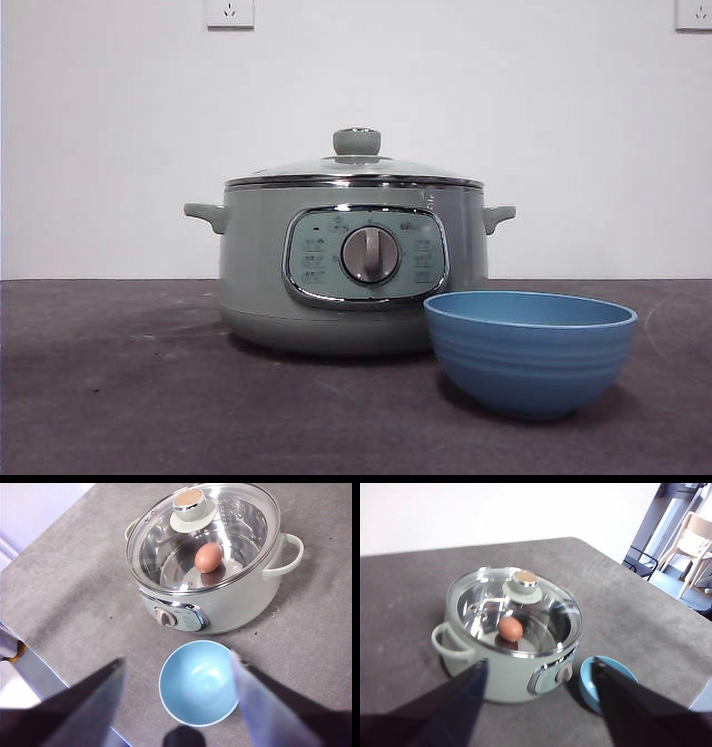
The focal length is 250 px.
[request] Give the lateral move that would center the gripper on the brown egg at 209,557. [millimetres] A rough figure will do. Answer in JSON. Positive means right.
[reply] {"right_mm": 50}
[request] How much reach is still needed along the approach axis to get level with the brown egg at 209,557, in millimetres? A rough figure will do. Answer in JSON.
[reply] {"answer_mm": 309}
